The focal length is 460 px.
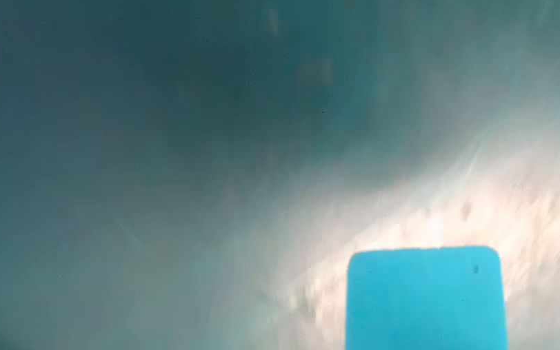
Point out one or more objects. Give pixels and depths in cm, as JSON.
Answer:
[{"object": "teal block", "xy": [426, 332], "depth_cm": 8.4}]

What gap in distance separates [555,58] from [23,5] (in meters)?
0.201

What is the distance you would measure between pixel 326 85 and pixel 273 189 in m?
0.045

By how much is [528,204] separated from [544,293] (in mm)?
39

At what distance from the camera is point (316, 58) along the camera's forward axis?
183mm

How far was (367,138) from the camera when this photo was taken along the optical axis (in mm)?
186

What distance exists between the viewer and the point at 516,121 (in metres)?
0.171

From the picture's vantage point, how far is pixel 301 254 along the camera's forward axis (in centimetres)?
20.2

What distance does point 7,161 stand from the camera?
0.216 m

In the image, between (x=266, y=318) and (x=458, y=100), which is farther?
(x=266, y=318)

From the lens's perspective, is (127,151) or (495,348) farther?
(127,151)

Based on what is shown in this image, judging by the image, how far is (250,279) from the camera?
208 millimetres

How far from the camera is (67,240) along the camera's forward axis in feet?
0.718

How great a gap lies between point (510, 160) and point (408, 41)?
0.063m

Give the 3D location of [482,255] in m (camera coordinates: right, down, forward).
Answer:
(0.040, 0.015, 0.085)

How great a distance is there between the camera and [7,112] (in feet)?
0.693

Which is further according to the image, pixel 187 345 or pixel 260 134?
pixel 187 345

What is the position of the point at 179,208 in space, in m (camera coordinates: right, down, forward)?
(-0.036, 0.012, 0.207)
